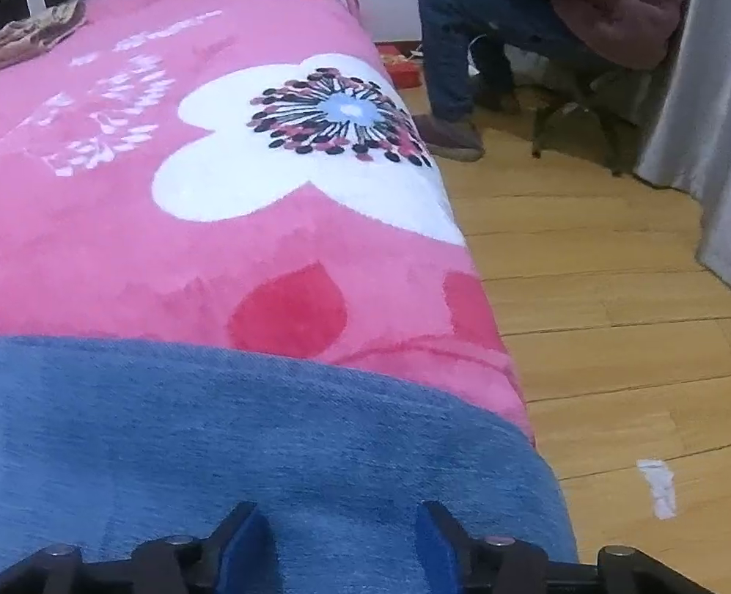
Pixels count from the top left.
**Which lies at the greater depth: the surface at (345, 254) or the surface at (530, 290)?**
The surface at (530, 290).

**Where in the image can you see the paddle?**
Paddle not visible.

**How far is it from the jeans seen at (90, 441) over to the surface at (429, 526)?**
Around 12.5 centimetres.

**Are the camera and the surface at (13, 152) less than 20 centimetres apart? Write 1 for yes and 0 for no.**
0

